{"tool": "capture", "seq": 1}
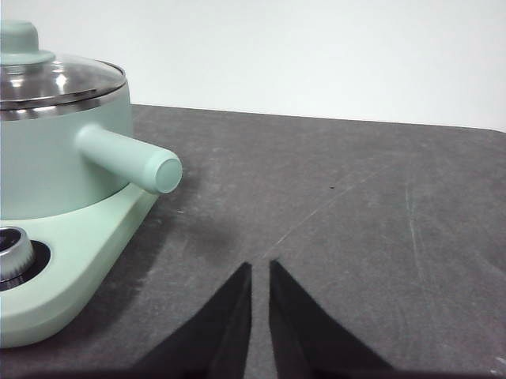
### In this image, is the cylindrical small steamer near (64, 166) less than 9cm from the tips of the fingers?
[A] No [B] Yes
A

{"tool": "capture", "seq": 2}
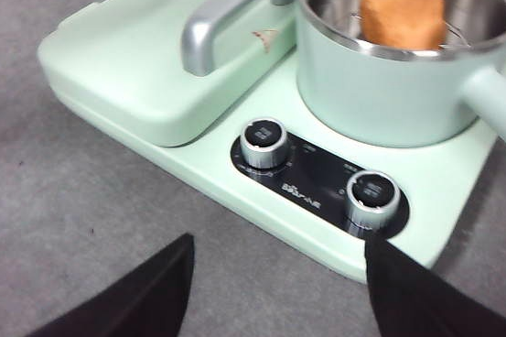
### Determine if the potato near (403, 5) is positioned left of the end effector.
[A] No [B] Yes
A

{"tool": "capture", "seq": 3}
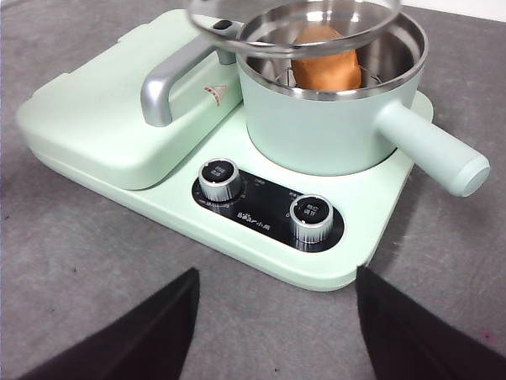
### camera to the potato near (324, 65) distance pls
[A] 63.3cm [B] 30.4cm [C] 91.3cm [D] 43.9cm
B

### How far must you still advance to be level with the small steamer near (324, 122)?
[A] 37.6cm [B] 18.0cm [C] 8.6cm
B

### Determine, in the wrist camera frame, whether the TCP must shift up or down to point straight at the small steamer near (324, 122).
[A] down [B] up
B

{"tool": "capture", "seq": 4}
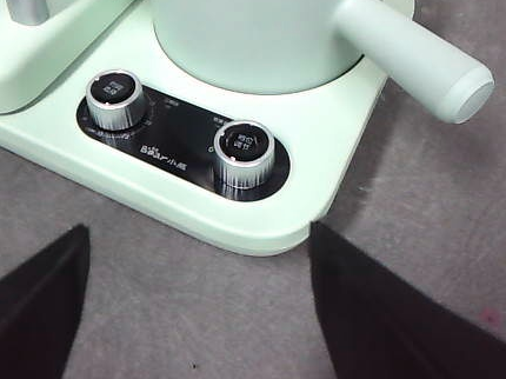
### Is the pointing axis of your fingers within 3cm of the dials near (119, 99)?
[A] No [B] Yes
A

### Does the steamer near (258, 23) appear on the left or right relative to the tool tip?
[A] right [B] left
A

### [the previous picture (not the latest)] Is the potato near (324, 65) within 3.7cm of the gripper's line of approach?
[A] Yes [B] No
B

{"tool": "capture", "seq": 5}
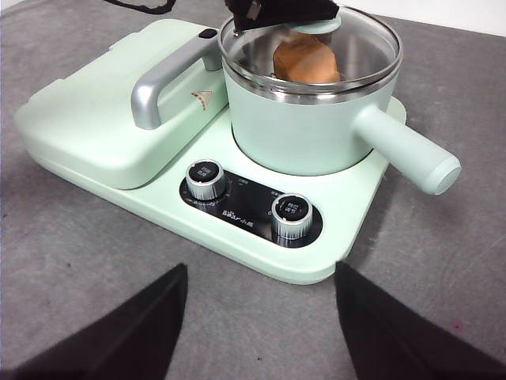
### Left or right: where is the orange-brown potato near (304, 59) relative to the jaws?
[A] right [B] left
A

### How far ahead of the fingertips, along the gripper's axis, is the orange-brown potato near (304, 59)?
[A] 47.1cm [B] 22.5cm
B

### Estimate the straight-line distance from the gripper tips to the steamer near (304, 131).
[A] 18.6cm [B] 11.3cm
A

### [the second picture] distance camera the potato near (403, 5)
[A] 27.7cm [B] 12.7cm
A

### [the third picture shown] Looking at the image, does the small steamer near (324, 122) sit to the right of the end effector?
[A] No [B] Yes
B

